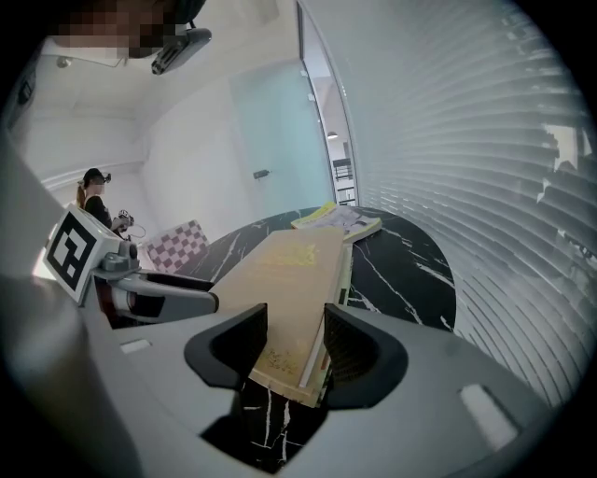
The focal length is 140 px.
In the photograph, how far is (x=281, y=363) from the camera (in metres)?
0.09

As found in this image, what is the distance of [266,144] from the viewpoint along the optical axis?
1.36 m

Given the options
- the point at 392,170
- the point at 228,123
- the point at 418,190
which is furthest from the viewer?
the point at 228,123

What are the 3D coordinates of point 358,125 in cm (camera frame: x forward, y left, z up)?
(52.2, -27.3, 51.1)

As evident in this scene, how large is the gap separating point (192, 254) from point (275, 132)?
5.067 feet

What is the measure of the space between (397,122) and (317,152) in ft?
4.20

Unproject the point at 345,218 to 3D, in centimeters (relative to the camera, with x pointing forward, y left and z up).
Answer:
(42.4, -14.4, 5.4)

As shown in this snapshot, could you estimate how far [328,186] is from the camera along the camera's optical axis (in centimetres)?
157.6

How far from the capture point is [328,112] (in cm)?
199.2

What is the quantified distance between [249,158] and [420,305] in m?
1.77

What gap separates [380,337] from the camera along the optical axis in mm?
53

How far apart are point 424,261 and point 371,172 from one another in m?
0.49

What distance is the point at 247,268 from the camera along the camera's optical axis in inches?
6.97

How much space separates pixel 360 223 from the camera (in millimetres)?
372

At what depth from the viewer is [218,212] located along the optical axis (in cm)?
172.7

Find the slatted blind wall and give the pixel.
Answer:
(486,188)

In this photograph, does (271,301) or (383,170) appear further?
(383,170)

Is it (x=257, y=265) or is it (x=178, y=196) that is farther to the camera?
(x=178, y=196)
